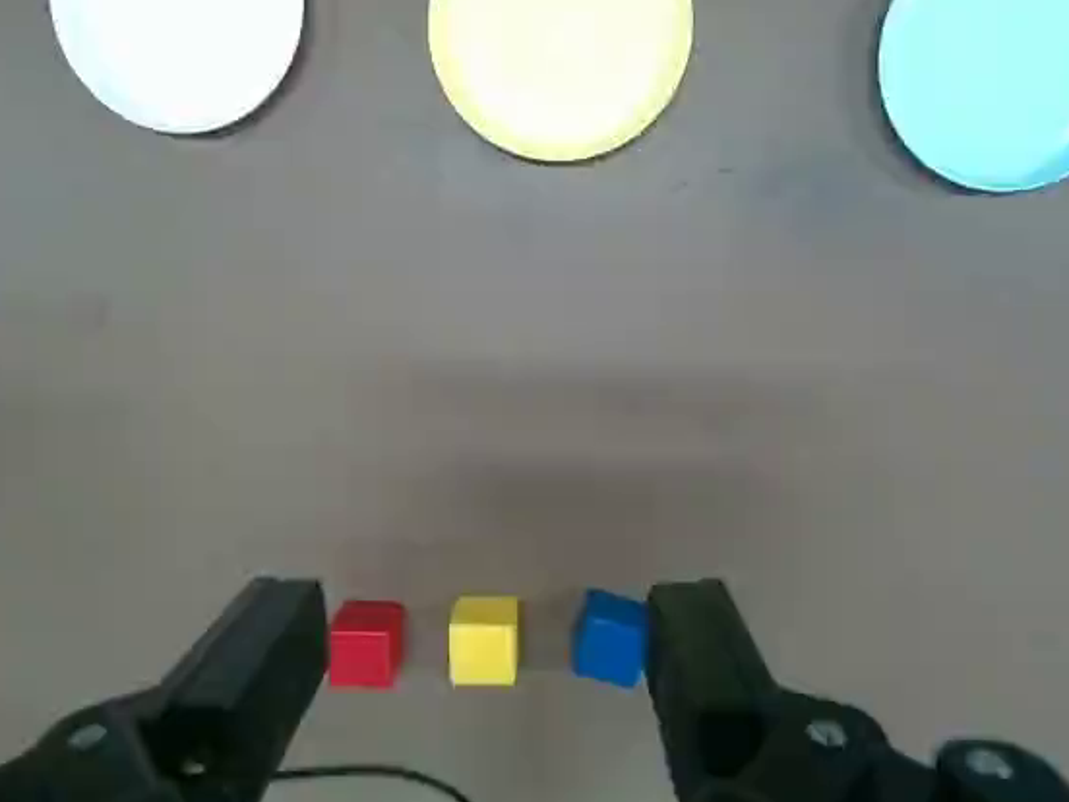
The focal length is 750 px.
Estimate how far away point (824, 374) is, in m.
0.567
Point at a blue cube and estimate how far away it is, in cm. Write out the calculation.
Pixel: (612, 628)
Edges: (602, 680), (619, 596)
Size in pixels = √((619 - 602)² + (680 - 596)²) = 86 px
Actual size ≈ 6.3 cm
Depth = focal length · actual size / size in pixels = 750 · 6.3 / 86 = 54.9 cm
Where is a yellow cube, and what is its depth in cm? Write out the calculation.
Pixel: (483, 622)
Edges: (484, 597), (484, 684)
Size in pixels = 684 - 597 = 87 px
Actual size ≈ 6.4 cm
Depth = focal length · actual size / size in pixels = 750 · 6.4 / 87 = 55.2 cm
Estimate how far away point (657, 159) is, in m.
0.546
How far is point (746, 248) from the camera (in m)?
0.554
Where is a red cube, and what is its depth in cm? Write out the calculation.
Pixel: (366, 632)
Edges: (365, 686), (369, 601)
Size in pixels = √((369 - 365)² + (686 - 601)²) = 85 px
Actual size ≈ 6.4 cm
Depth = focal length · actual size / size in pixels = 750 · 6.4 / 85 = 56.5 cm
